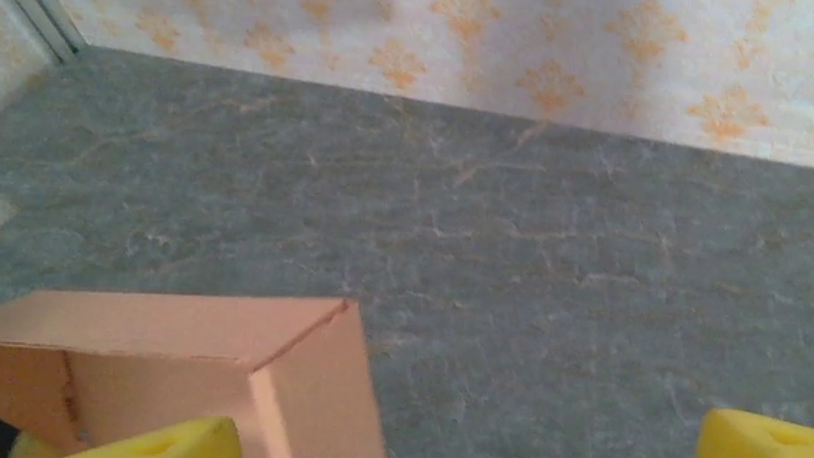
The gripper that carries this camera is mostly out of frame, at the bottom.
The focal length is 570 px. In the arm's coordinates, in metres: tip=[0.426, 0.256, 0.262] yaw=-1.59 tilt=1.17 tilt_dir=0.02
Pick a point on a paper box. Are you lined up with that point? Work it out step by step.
Paper box: at (100, 368)
Where the gripper would land if lowered vertically: below the picture
Gap right in the picture ≈ -0.140 m
Gap up in the picture ≈ 0.060 m
Picture right, in the arm's axes = (cos(yaw), sin(yaw)) = (cos(-1.59), sin(-1.59)) = (-0.019, -1.000)
Picture up, in the arm's axes = (-sin(yaw), cos(yaw)) = (1.000, -0.019)
Move = gap right * picture right + gap up * picture up = -0.140 * (-0.019, -1.000) + 0.060 * (1.000, -0.019) = (0.063, 0.139) m
Target = tip + move = (0.426, 0.256) + (0.063, 0.139) = (0.489, 0.395) m
Distance to move = sqrt(0.063^2 + 0.139^2) = 0.153 m
Lined up (within 0.02 m)? 0.153 >= 0.02, so no
